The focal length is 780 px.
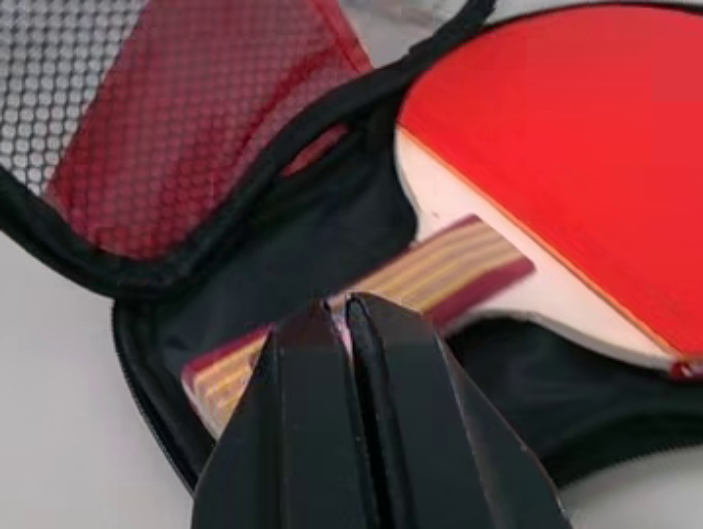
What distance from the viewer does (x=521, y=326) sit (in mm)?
185

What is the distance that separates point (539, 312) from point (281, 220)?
7.6cm

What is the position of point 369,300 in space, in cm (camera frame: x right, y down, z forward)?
(0.2, 0.4, 8.9)

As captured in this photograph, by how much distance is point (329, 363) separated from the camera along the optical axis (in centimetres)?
7.6

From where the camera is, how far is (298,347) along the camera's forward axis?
0.256ft

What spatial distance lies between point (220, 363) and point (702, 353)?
106 millimetres

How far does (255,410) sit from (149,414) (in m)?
0.121

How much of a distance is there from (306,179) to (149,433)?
85 millimetres

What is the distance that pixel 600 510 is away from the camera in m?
0.173

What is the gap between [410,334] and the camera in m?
0.080

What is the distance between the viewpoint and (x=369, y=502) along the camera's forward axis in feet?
0.210

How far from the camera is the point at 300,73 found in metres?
0.230

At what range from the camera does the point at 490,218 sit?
0.201 m

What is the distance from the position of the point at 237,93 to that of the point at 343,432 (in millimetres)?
163

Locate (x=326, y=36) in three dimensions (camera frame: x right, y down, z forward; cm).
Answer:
(-0.8, -7.0, 23.5)

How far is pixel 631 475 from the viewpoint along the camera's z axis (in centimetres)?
17.7

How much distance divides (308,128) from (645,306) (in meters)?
0.104

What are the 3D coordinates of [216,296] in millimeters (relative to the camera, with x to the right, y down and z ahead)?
(-36, 9, 202)
